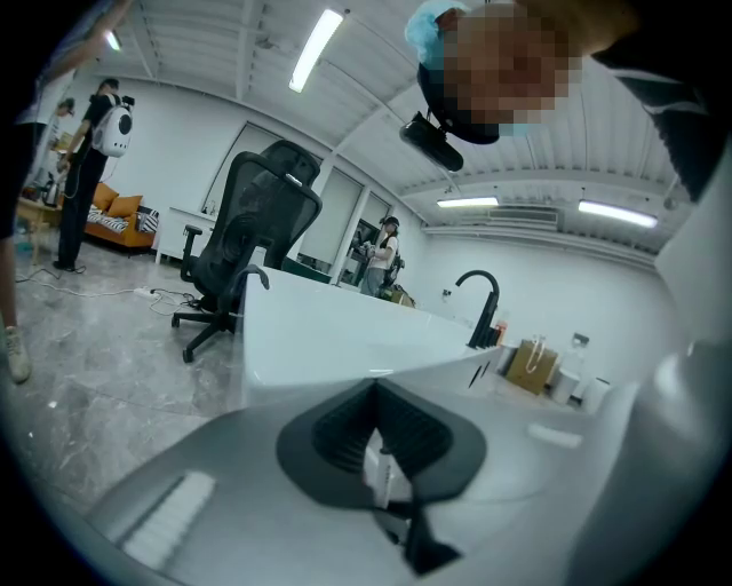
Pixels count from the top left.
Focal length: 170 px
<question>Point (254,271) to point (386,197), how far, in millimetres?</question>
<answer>~3735 millimetres</answer>
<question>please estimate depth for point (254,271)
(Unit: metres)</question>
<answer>~0.434 metres</answer>
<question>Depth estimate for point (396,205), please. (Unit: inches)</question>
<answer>~143.5 inches</answer>
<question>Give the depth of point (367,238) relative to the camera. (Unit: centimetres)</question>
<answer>~362.0 centimetres</answer>
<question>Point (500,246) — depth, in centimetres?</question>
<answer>~295.3 centimetres</answer>
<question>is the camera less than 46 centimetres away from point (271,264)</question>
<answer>No</answer>
